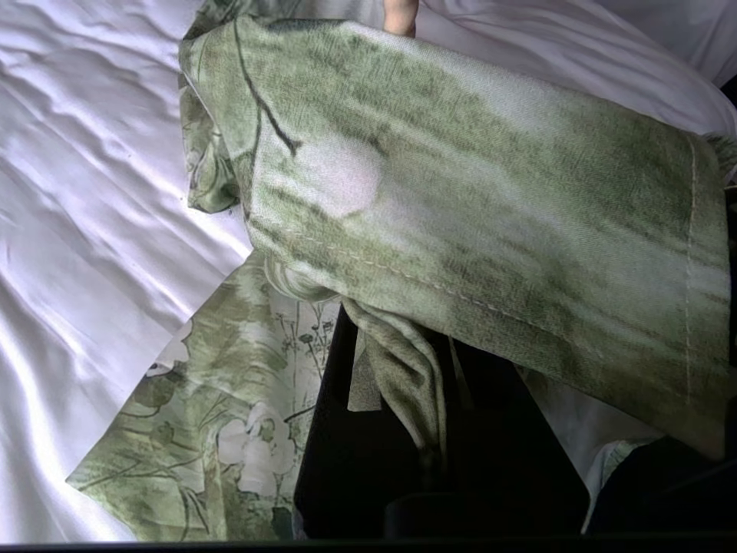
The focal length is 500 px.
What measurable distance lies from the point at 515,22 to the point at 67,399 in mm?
559

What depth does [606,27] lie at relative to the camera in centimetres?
58.6

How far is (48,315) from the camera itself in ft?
1.073

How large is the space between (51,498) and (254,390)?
0.432 ft

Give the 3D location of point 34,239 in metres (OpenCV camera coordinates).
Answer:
(-0.246, -0.027, 0.353)

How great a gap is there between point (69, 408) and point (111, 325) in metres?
0.059

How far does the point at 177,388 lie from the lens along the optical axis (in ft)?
1.026

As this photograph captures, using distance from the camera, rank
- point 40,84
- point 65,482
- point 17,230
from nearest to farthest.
point 65,482 < point 17,230 < point 40,84

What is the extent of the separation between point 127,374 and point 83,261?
0.095 meters

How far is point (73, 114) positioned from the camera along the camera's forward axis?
1.332 ft

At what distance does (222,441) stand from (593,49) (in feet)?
1.809

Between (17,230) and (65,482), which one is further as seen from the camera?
(17,230)

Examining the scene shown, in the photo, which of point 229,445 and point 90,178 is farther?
point 90,178

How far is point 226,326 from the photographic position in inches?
13.04

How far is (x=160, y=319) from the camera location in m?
0.337

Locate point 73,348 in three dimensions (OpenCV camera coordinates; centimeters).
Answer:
(-19.6, 4.8, 31.9)

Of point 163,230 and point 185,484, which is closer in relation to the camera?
point 185,484

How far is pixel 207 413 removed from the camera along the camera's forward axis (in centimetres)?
30.9

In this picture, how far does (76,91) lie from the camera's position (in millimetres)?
418

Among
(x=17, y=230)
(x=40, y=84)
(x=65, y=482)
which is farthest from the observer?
(x=40, y=84)

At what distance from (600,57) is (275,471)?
54.0 cm

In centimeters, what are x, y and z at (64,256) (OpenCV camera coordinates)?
(-22.1, -1.4, 35.0)

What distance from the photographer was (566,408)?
371mm
